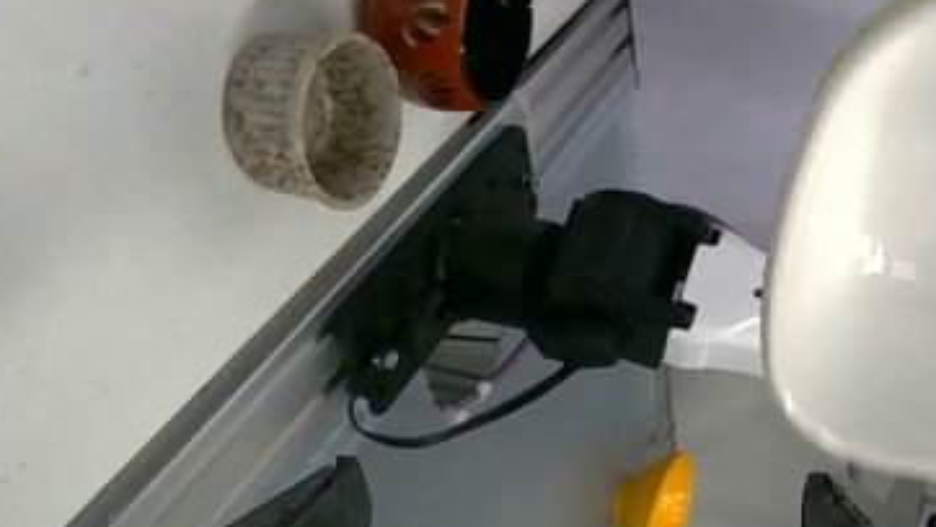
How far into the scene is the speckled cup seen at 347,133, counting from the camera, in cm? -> About 45.4 centimetres
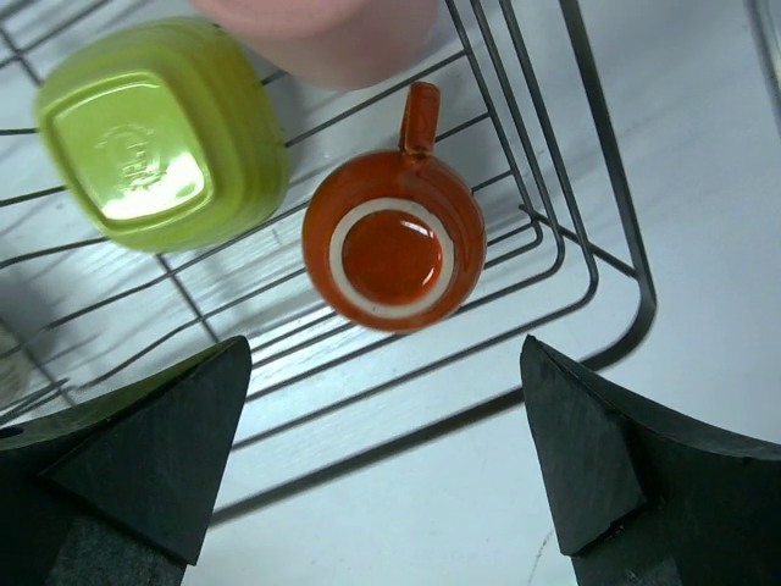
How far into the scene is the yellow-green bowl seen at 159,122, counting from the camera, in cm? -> About 18.7 centimetres
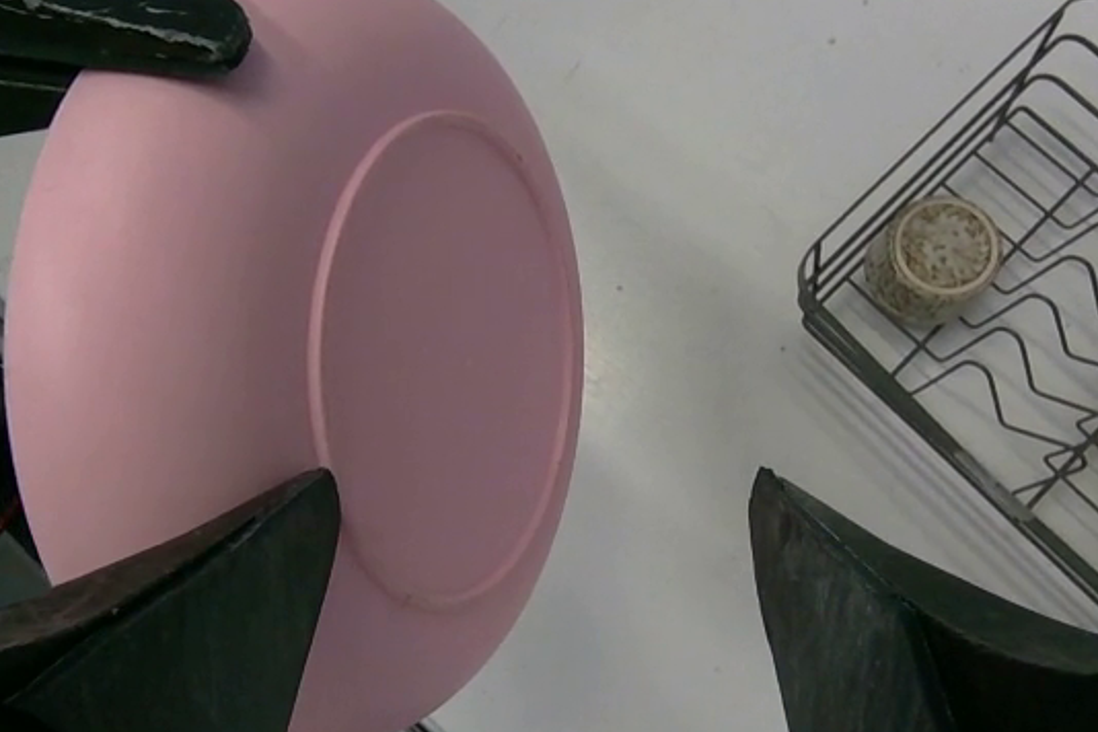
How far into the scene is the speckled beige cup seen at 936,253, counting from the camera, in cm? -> About 46.9 centimetres
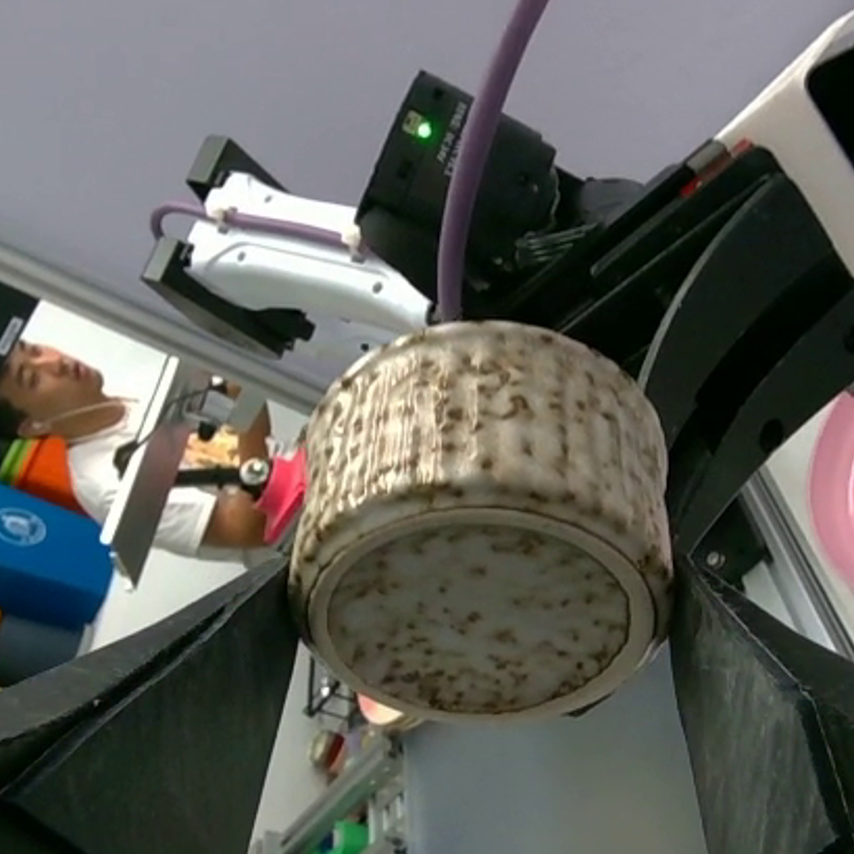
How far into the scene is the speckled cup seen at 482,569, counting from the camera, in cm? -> About 13.2 centimetres
